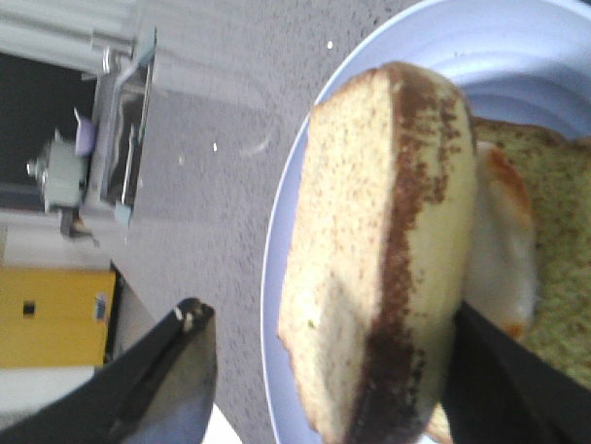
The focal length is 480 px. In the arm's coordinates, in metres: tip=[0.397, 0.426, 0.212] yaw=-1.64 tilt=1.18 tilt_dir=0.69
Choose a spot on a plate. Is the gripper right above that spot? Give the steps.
Plate: pixel (532, 54)
Going straight down, the gripper lands at: (329, 331)
Error right in the picture ≈ 0.024 m
Error up in the picture ≈ 0.092 m
Picture right, in the arm's axes = (cos(yaw), sin(yaw)) = (cos(-1.64), sin(-1.64)) = (-0.069, -0.998)
Picture up, in the arm's axes = (-sin(yaw), cos(yaw)) = (0.998, -0.069)
Move = error right × picture right + error up × picture up = 0.024 × (-0.069, -0.998) + 0.092 × (0.998, -0.069) = (0.090, -0.030) m
New position = tip + move = (0.397, 0.426) + (0.090, -0.030) = (0.487, 0.396) m
Distance to move = √(0.090² + (-0.030)²) = 0.095 m
Lined up (within 0.02 m)? 0.095 ≥ 0.02, so no
